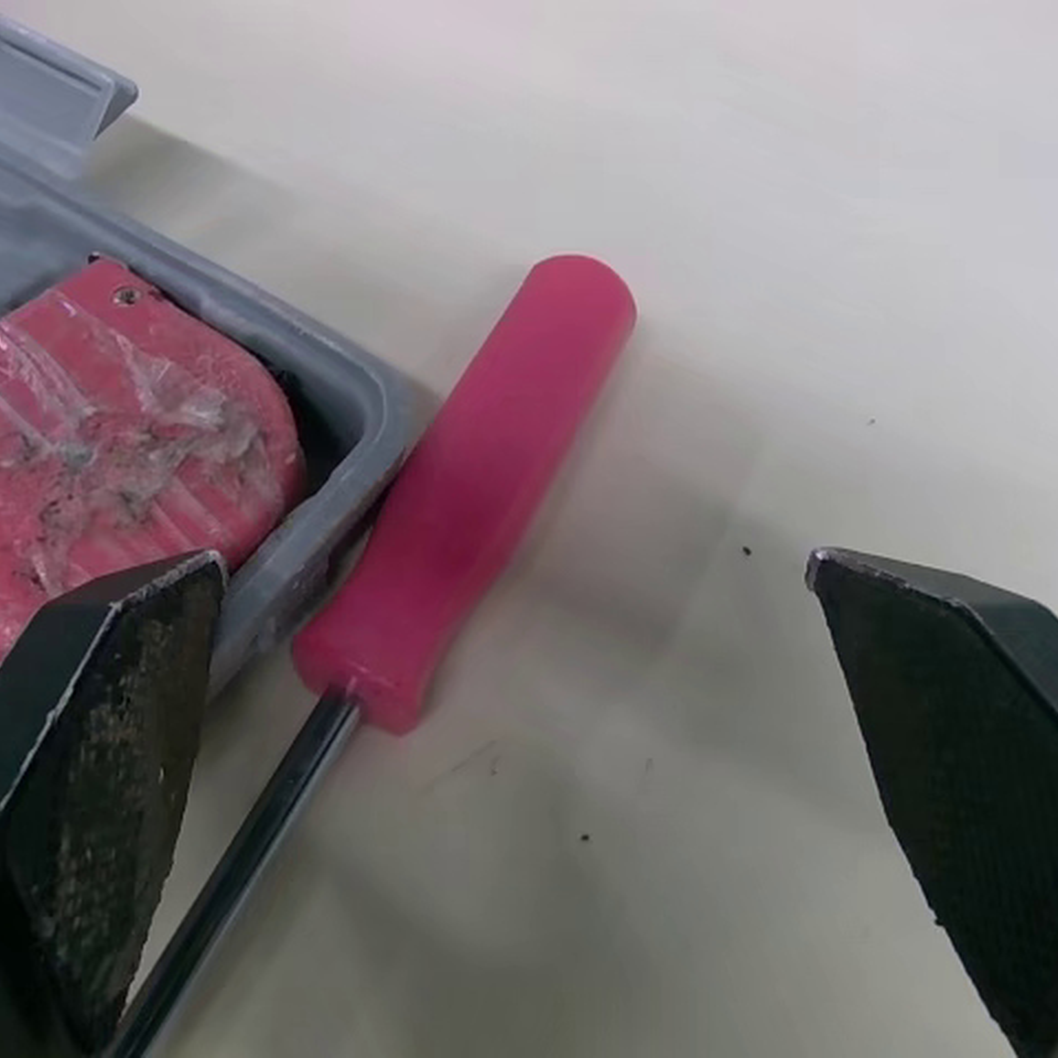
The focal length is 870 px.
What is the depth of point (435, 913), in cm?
11.2
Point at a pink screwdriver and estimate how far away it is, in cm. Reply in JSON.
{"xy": [470, 519], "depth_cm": 12.9}
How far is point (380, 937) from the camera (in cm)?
10.9
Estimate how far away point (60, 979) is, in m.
0.06
